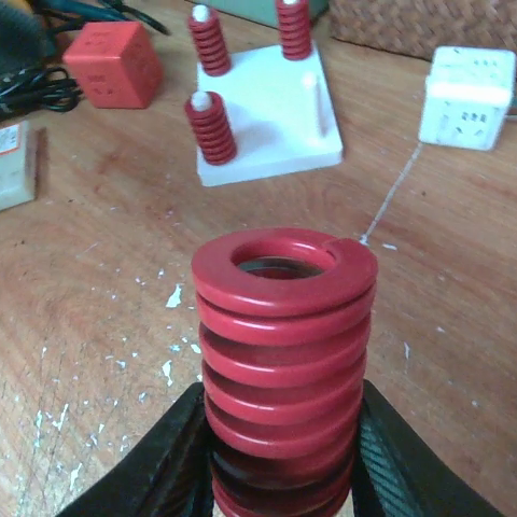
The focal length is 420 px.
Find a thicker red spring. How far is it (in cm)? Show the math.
Pixel: (210, 124)
Opposite edges: (195, 134), (228, 123)
Span in pixels = sqrt((228 - 195)**2 + (134 - 123)**2) = 35 px
Real span ~ 2.6 cm
Distance from the camera = focal length * real span / span in pixels = 420 * 2.6 / 35 = 31.2 cm
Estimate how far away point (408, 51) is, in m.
0.392
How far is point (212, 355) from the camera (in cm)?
6.8
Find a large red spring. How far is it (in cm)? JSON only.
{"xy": [287, 293], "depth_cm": 5.8}
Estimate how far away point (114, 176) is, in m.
0.377
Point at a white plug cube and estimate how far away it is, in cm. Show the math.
Pixel: (471, 81)
Opposite edges: (462, 147), (474, 48)
Span in pixels = sqrt((474 - 462)**2 + (147 - 48)**2) = 100 px
Real span ~ 7.2 cm
Distance from the camera = focal length * real span / span in pixels = 420 * 7.2 / 100 = 30.2 cm
